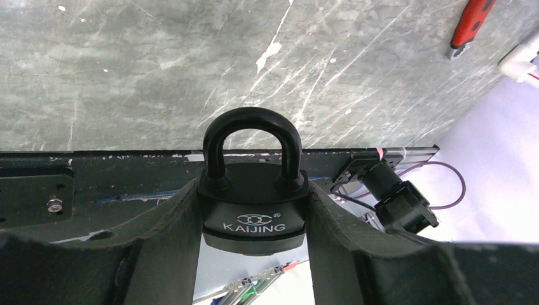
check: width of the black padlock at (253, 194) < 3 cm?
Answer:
nope
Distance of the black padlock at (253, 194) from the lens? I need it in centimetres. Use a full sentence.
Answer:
In this image, the depth of the black padlock at (253, 194) is roughly 12.2 cm.
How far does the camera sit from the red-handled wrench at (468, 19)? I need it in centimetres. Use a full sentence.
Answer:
Relative to the camera, the red-handled wrench at (468, 19) sits at a depth of 33.6 cm.
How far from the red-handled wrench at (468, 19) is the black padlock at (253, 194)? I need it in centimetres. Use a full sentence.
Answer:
The vector from the black padlock at (253, 194) to the red-handled wrench at (468, 19) has a length of 38.0 cm.
